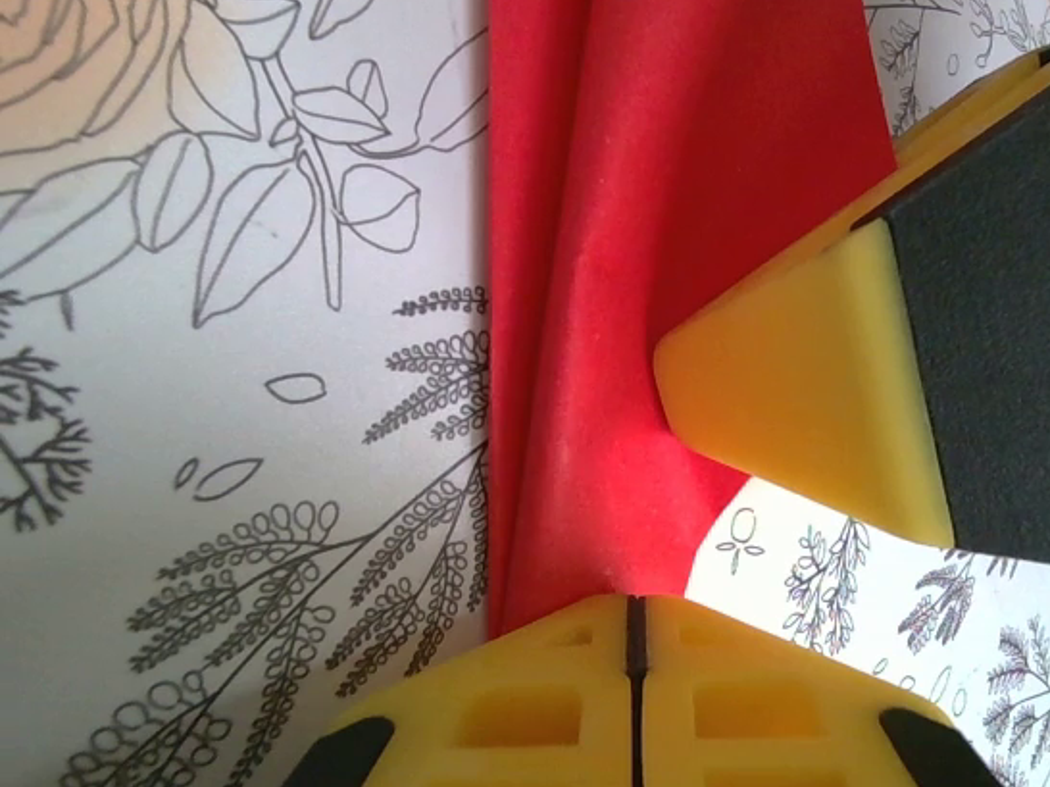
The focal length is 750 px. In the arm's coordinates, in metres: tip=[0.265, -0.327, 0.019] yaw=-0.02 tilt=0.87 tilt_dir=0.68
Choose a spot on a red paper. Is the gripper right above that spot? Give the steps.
Red paper: pixel (685, 97)
Going straight down, the gripper lands at: (605, 621)
Offset right in the picture ~ 0.010 m
Offset up in the picture ~ 0.070 m
Picture right, in the arm's axes = (cos(yaw), sin(yaw)) = (cos(-0.02), sin(-0.02)) = (1.000, -0.020)
Picture up, in the arm's axes = (-sin(yaw), cos(yaw)) = (0.020, 1.000)
Move = offset right * picture right + offset up * picture up = 0.010 * (1.000, -0.020) + 0.070 * (0.020, 1.000) = (0.011, 0.070) m
Goal = tip + move = (0.265, -0.327) + (0.011, 0.070) = (0.276, -0.257) m
Distance to move = sqrt(0.011**2 + 0.070**2) = 0.071 m
Lined up (within 0.02 m)? 0.071 >= 0.02, so no
